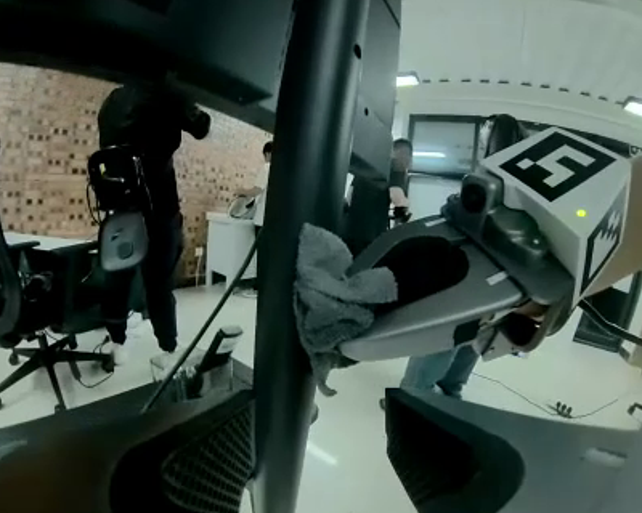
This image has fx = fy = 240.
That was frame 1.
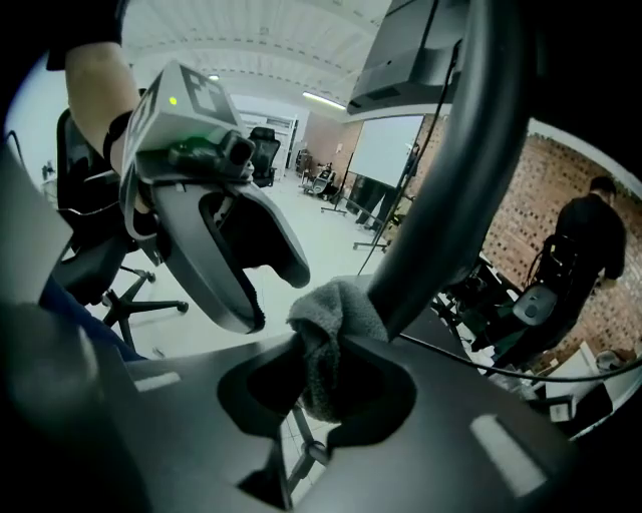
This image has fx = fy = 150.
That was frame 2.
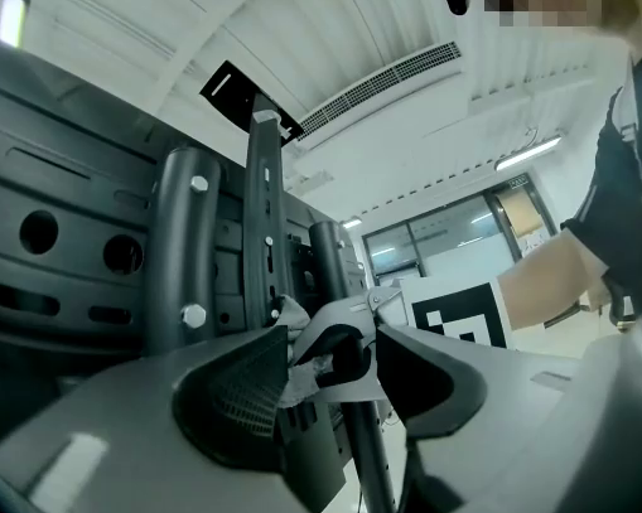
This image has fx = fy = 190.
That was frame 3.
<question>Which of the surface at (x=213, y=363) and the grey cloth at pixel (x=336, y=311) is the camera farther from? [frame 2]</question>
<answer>the grey cloth at pixel (x=336, y=311)</answer>
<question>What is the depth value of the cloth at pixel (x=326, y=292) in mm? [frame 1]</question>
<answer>approx. 111 millimeters</answer>
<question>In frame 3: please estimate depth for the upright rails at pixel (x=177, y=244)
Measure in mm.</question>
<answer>approx. 107 millimeters</answer>
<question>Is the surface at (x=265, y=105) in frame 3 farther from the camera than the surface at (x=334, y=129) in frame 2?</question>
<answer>no</answer>
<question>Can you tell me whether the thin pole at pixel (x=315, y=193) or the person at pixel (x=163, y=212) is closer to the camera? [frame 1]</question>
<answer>the thin pole</answer>
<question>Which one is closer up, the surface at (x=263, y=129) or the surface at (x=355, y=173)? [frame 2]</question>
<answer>the surface at (x=263, y=129)</answer>
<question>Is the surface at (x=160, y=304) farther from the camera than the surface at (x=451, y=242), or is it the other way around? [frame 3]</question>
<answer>the surface at (x=451, y=242)</answer>
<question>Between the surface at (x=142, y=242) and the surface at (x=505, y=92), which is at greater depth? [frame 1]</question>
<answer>the surface at (x=505, y=92)</answer>
